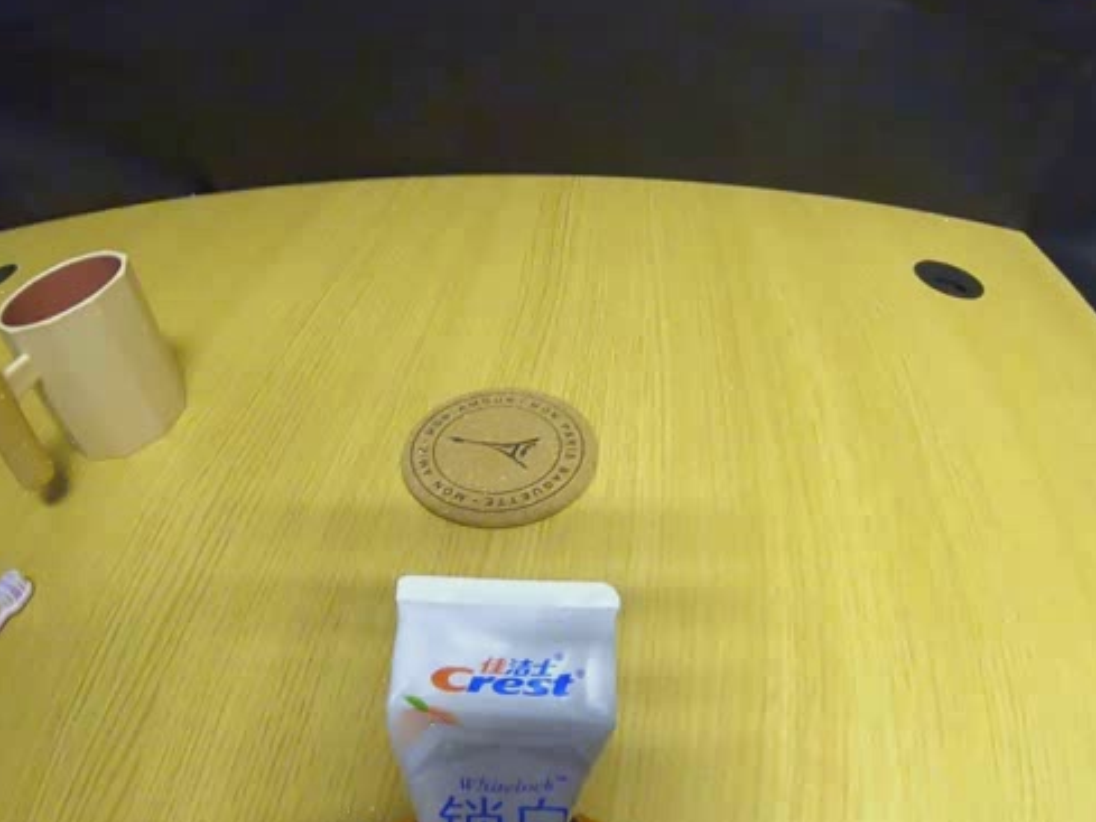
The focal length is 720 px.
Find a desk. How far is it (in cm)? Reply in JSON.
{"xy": [935, 632], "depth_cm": 25.9}
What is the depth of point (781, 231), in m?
0.482
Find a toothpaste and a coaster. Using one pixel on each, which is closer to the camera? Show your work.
Toothpaste: pixel (503, 699), depth ≈ 11.8 cm
Coaster: pixel (500, 460), depth ≈ 34.8 cm
Comparison: 11.8 < 34.8
Closer to the camera: toothpaste
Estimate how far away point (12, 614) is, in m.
0.306
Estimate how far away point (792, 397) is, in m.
0.360
